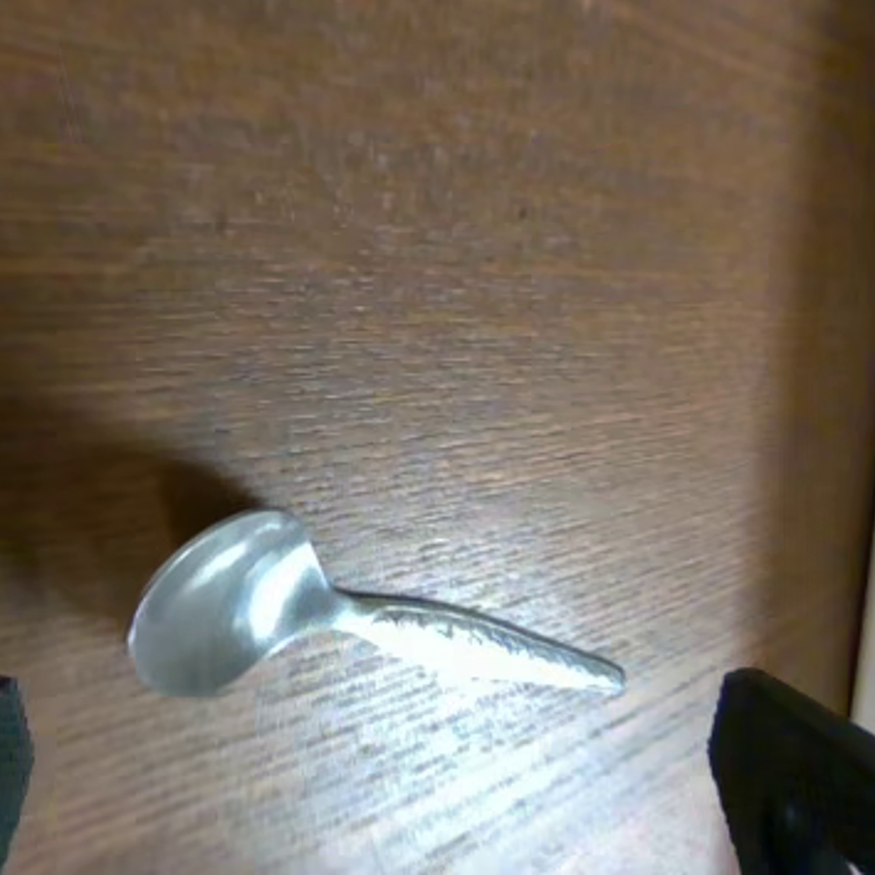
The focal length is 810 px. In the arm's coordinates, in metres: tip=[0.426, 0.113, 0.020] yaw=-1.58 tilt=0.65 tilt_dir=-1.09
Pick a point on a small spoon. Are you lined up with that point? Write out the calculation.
Small spoon: pixel (238, 594)
Where the gripper would land if it went straight down: (260, 631)
Error right in the picture ≈ -0.004 m
Error up in the picture ≈ 0.008 m
Picture right, in the arm's axes = (cos(yaw), sin(yaw)) = (cos(-1.58), sin(-1.58)) = (-0.009, -1.000)
Picture up, in the arm's axes = (-sin(yaw), cos(yaw)) = (1.000, -0.009)
Move = error right × picture right + error up × picture up = -0.004 × (-0.009, -1.000) + 0.008 × (1.000, -0.009) = (0.008, 0.004) m
Target = tip + move = (0.426, 0.113) + (0.008, 0.004) = (0.434, 0.117) m
Length of the move = √(0.008² + 0.004²) = 0.009 m
Lined up (within 0.02 m)? 0.009 < 0.02, so yes
